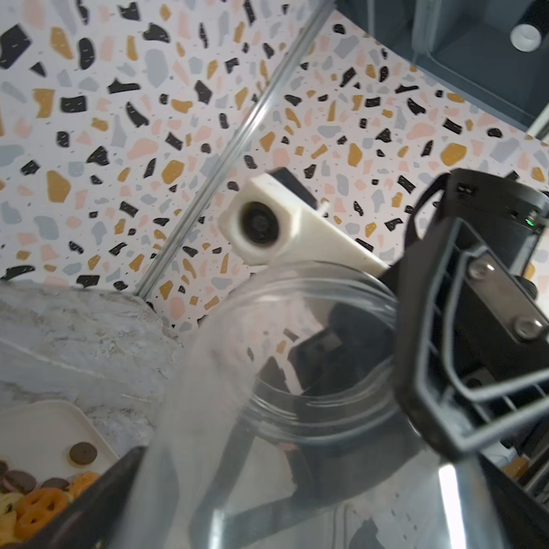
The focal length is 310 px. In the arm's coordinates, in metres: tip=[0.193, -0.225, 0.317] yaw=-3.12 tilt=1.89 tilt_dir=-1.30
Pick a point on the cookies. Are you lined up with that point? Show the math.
Cookies: at (27, 503)
Spot straight below the gripper: (304, 460)
Offset right in the picture ≈ -0.119 m
Offset up in the picture ≈ 0.182 m (as if seen from straight overhead; perspective puts the point's pixel below the landing spot)
Picture right, in the arm's axes = (cos(yaw), sin(yaw)) = (cos(-3.12), sin(-3.12)) = (-1.000, -0.022)
Picture up, in the arm's axes = (-sin(yaw), cos(yaw)) = (0.022, -1.000)
Move = offset right · picture right + offset up · picture up = -0.119 · (-1.000, -0.022) + 0.182 · (0.022, -1.000) = (0.123, -0.179) m
Target = tip + move = (0.193, -0.225) + (0.123, -0.179) = (0.316, -0.404) m
Length of the move = √(0.123² + (-0.179)²) = 0.217 m
Lined up (within 0.02 m)? 0.217 ≥ 0.02, so no
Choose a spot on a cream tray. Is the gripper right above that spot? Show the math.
Cream tray: at (12, 428)
Spot straight below the gripper: (304, 460)
Offset right in the picture ≈ -0.203 m
Offset up in the picture ≈ 0.255 m
Picture right, in the arm's axes = (cos(yaw), sin(yaw)) = (cos(-3.12), sin(-3.12)) = (-1.000, -0.022)
Picture up, in the arm's axes = (-sin(yaw), cos(yaw)) = (0.022, -1.000)
Move = offset right · picture right + offset up · picture up = -0.203 · (-1.000, -0.022) + 0.255 · (0.022, -1.000) = (0.209, -0.251) m
Target = tip + move = (0.193, -0.225) + (0.209, -0.251) = (0.402, -0.476) m
Length of the move = √(0.209² + (-0.251)²) = 0.327 m
Lined up (within 0.02 m)? 0.327 ≥ 0.02, so no
